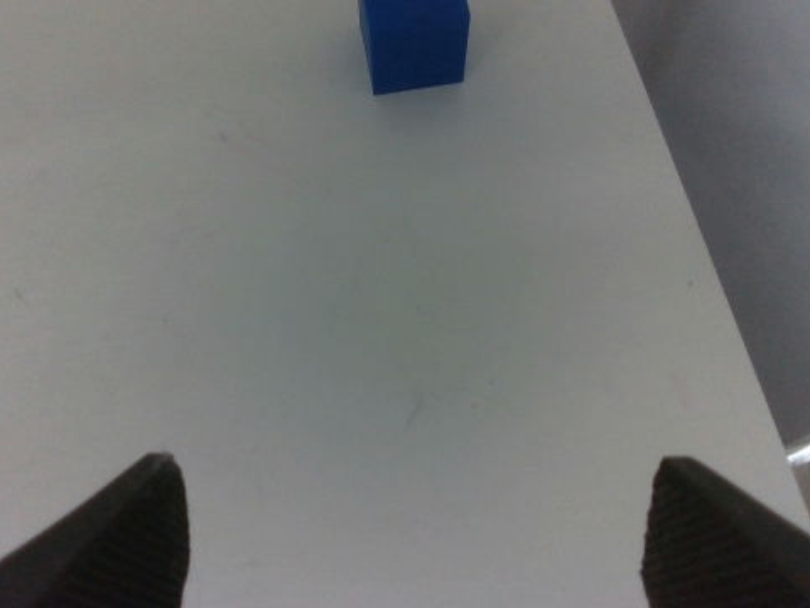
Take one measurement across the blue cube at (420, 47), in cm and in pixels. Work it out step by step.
Actual size ≈ 5.4 cm
Edge pixels: (365, 47), (466, 47)
Size in pixels = 466 - 365 = 101 px
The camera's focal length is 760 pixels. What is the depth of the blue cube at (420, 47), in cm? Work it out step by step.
Distance from the camera = focal length × actual size / size in pixels = 760 × 5.4 / 101 = 40.6 cm
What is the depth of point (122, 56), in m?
0.444
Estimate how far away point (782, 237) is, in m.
0.541
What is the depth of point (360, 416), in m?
0.354
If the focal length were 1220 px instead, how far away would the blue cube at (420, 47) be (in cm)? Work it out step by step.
Distance from the camera = focal length × actual size / size in pixels = 1220 × 5.4 / 101 = 65.2 cm
